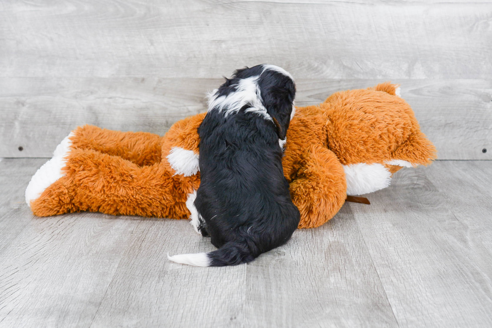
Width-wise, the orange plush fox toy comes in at 0.210 m.
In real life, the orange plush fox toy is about 0.570 m long.
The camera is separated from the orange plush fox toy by 0.867 m.
